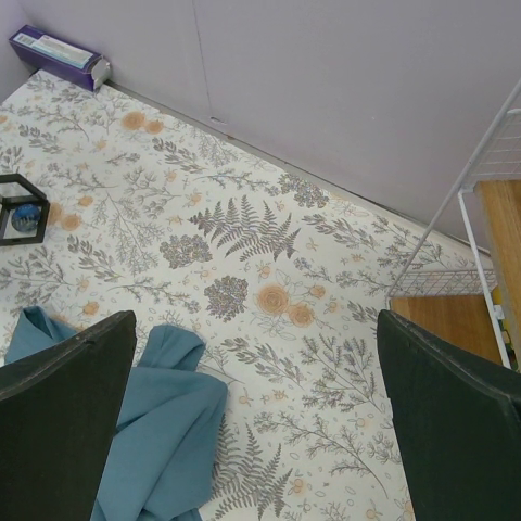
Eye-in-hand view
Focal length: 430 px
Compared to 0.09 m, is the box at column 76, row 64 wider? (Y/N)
N

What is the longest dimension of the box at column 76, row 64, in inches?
I'd put the box at column 76, row 64 at 6.9 in.

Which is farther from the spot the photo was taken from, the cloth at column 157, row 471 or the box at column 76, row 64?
That's the box.

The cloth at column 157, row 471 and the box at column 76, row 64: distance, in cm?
60.5 cm or so.

